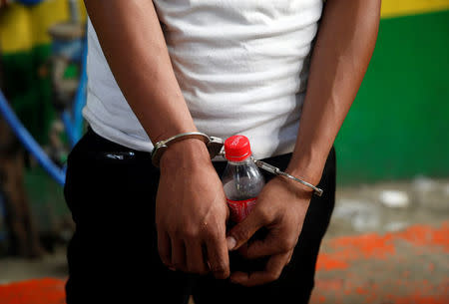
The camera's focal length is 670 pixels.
depth of the handcuffs
Answer in centimetres.
90.1
What distance separates the clear plastic bottle at <240, 177> from the camera? Answer in centimetres.
91.9
Work out how far the spot at pixel <124, 146> is from the camera's viewpoint. Answer in centimetres.
92.4
How far does the camera sit from the spot at pixel <99, 253>? Answer in centimetres.
95.6
What's the camera's distance to the spot at pixel <78, 179>? Answer in centimetres.
96.7
